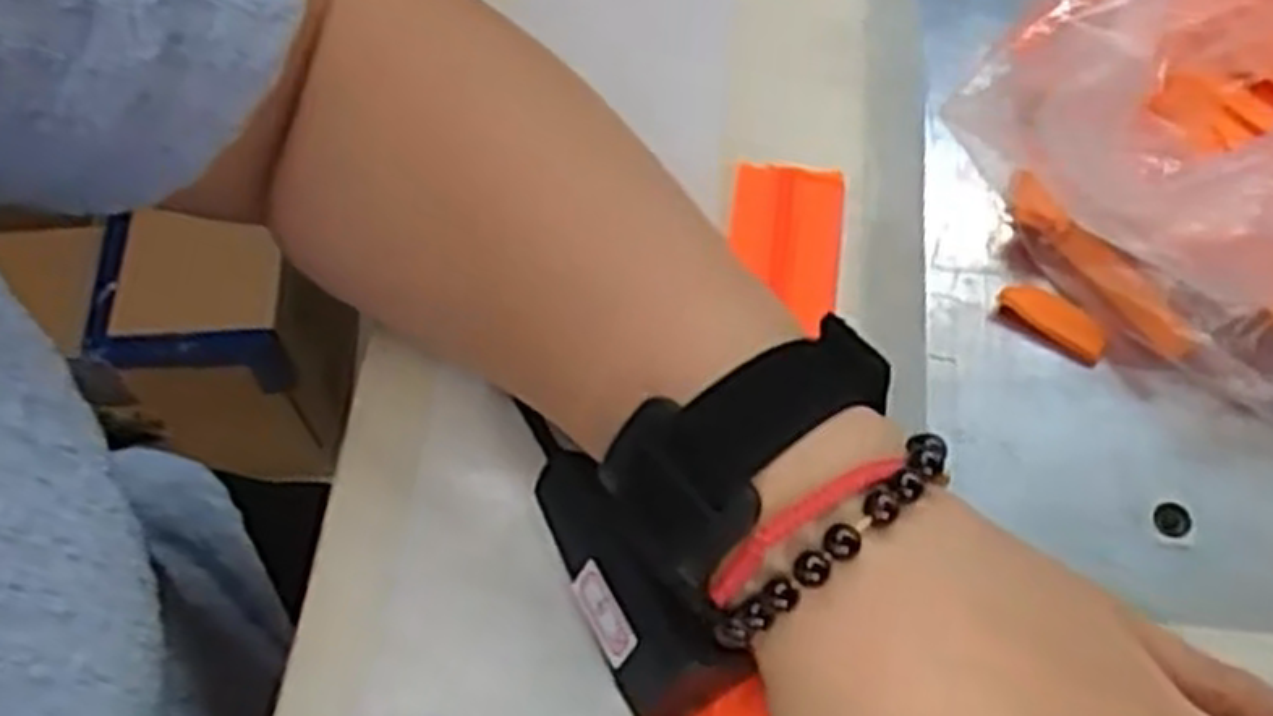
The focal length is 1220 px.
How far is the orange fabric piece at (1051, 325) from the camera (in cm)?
36.4
